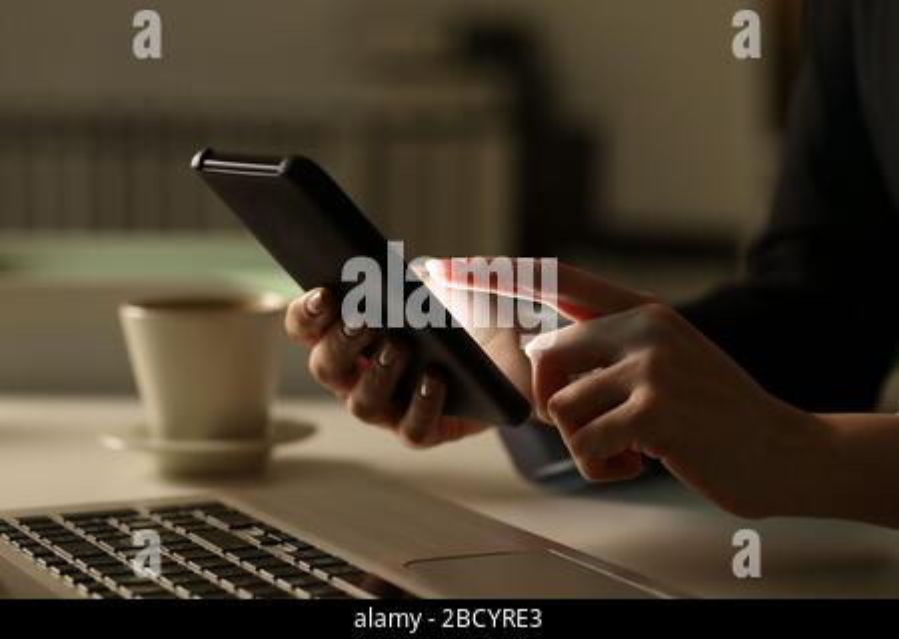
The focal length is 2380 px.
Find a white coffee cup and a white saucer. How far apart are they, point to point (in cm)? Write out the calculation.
White coffee cup: at (204, 364), depth ~ 142.2 cm
White saucer: at (208, 450), depth ~ 138.4 cm
Difference in the image plane ~ 5.0 cm
Depth difference = 142.2 - 138.4 = 3.8 cm
Straight-line distance = sqrt(difference in the image plane**2 + depth difference**2) = sqrt(5.0**2 + 3.8**2) = 6.3 cm
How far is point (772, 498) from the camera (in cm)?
121.8
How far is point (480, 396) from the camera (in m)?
1.20
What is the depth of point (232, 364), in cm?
142.6
